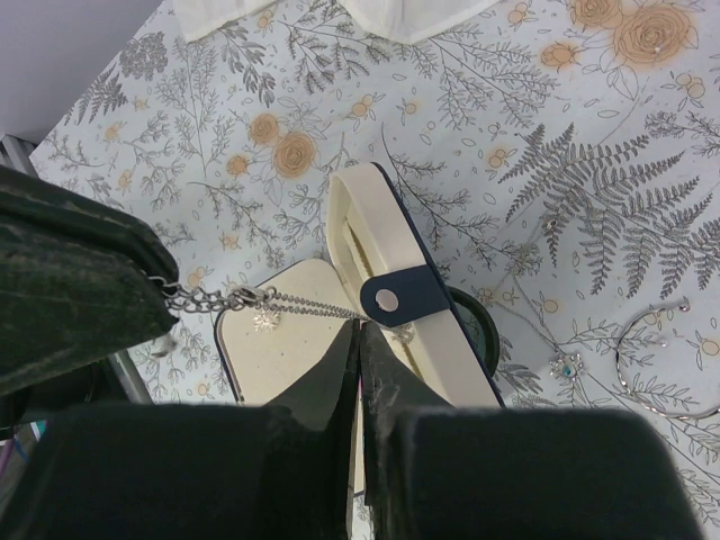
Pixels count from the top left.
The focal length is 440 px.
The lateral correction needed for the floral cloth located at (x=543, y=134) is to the right.
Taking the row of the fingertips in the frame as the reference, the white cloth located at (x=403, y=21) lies above it.
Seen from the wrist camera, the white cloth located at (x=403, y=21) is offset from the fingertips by 30 mm right.
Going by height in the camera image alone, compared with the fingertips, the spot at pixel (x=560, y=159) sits higher.
